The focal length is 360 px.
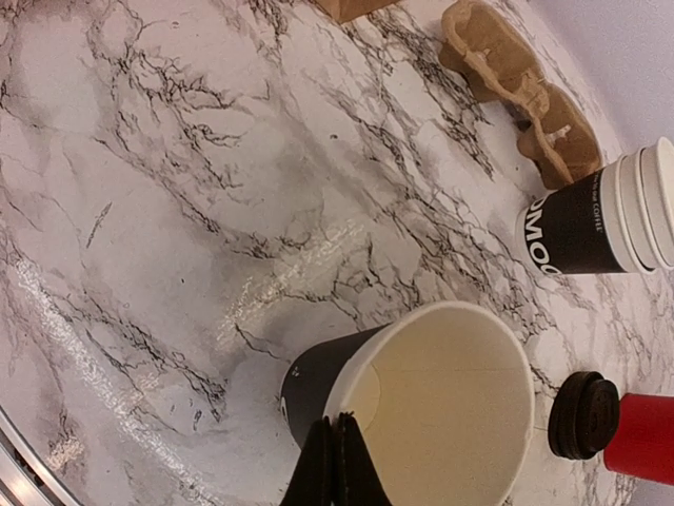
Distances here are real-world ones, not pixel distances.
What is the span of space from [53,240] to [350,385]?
18.5 cm

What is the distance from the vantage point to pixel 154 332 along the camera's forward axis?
0.181 meters

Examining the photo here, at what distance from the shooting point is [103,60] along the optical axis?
0.190m

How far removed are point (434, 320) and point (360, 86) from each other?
195mm

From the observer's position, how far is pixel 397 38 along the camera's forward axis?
0.905ft

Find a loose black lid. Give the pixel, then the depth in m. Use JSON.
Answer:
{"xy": [582, 416], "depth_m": 0.249}

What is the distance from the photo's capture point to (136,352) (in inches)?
6.92

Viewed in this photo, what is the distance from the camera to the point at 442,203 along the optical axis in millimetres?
260

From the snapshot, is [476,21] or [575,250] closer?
[575,250]

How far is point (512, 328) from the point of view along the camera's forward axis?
0.267 meters

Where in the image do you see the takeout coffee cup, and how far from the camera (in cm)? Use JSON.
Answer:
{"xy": [442, 411], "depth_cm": 14.9}

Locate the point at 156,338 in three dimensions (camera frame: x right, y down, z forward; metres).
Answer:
(-0.095, 0.049, 0.181)

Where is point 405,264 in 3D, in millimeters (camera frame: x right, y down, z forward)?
(52, 9, 240)

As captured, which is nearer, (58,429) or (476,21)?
(58,429)

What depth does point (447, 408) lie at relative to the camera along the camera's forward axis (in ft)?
0.483

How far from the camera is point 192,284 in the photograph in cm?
19.3

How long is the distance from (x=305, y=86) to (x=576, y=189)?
8.32 inches

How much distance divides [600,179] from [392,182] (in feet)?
0.499
